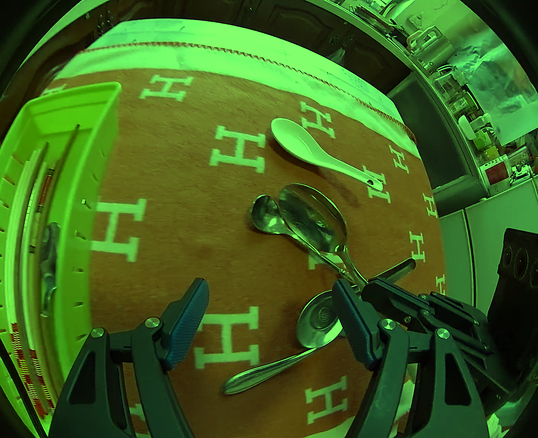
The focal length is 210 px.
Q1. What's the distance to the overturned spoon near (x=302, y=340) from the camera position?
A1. 0.136 meters

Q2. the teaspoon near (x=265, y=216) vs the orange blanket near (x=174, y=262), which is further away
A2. the teaspoon

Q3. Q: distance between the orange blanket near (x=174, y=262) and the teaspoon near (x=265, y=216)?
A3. 0.074 meters

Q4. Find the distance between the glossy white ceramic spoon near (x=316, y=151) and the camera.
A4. 0.191 meters

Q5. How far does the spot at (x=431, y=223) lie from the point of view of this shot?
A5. 0.282 meters

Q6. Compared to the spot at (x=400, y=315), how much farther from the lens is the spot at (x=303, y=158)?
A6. 0.074 meters

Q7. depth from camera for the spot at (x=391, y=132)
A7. 0.304 meters

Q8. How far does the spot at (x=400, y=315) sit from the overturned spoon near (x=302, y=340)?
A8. 0.072 meters

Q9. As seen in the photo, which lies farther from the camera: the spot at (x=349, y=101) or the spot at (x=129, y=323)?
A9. the spot at (x=349, y=101)

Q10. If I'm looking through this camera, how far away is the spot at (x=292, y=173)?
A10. 0.182 meters

